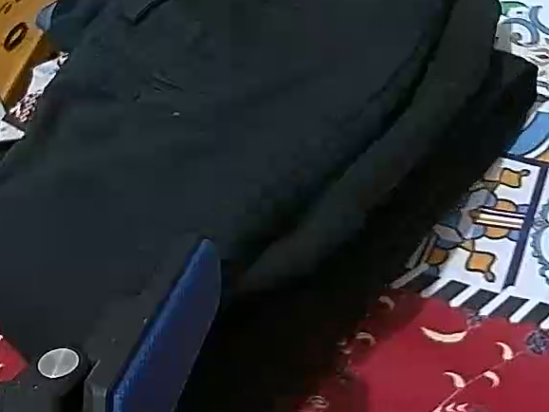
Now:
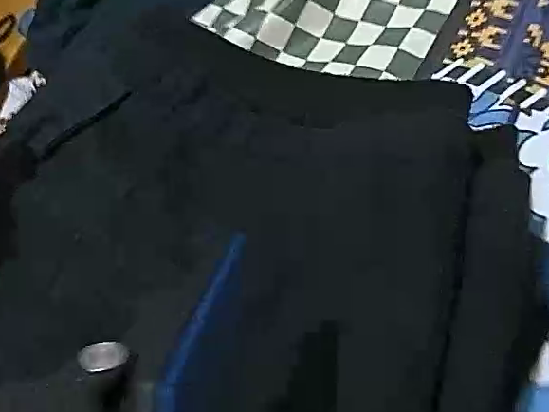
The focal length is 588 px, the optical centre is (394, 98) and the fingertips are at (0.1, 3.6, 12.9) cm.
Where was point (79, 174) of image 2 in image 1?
[163, 29]
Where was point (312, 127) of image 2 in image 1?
out of view
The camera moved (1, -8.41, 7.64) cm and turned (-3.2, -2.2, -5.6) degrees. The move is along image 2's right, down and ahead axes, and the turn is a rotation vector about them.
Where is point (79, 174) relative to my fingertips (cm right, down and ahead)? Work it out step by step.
In image 1: (163, 29)
Lens distortion: too large to triangulate
Depth ≈ 21.4 cm
Right of the camera ≈ -12.9 cm
Down from the camera ≈ 3.1 cm
Offset = (right, down, depth) - fingertips = (-12.9, 3.1, 21.4) - (0.1, 3.6, 12.9) = (-13.0, -0.5, 8.5) cm
Between the fingers? no
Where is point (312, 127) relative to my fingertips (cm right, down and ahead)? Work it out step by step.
In image 1: out of view, so can't triangulate
Depth ≈ 21.8 cm
Right of the camera = (x - centre x) * depth / focal length = (312 - 394) * 21.8 / 588 = -3.0 cm
Down from the camera = (y - centre y) * depth / focal length = (127 - 98) * 21.8 / 588 = 1.1 cm
Offset = (right, down, depth) - fingertips = (-3.0, 1.1, 21.8) - (0.1, 3.6, 12.9) = (-3.1, -2.5, 8.9) cm
Between the fingers? no
